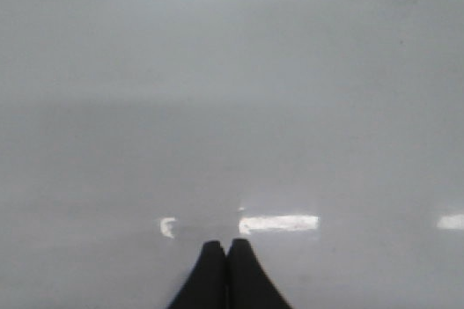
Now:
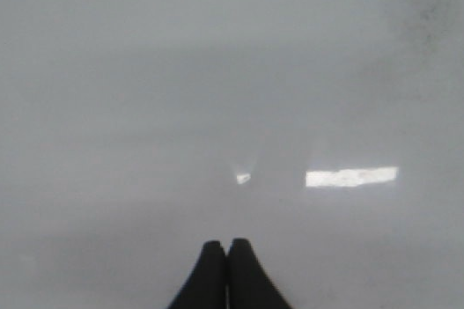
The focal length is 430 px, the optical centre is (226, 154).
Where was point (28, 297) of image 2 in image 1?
out of view
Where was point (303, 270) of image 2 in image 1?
[207, 193]
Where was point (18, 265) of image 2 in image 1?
out of view
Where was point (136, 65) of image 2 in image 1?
out of view
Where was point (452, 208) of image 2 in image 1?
[372, 129]
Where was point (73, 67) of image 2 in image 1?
out of view
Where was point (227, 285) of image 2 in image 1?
on the gripper
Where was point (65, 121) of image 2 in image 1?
out of view
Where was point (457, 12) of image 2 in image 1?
out of view
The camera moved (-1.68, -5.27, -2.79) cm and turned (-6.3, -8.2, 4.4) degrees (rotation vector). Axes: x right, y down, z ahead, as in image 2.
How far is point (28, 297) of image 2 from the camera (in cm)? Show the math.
In image 1: out of view, so can't triangulate
Estimated depth ≈ 19.5 cm
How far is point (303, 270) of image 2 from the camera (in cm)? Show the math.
In image 1: (207, 193)
Lens distortion: small
With the camera's turn undone = (207, 193) rotated by (6.3, 8.2, -4.4) degrees = (270, 145)
Parallax in y = 145 − 270 = -125 px
Pixels from centre = 145 − 154 = -9 px
Depth = (focal length × move down − pixels from centre × move ahead) ÷ parallax = (430 × (-5.27) − (-9) × (-2.79)) ÷ (-125) = (-2266.1 − 25.11) ÷ (-125) = -2291.21 ÷ (-125) = 18.3 cm
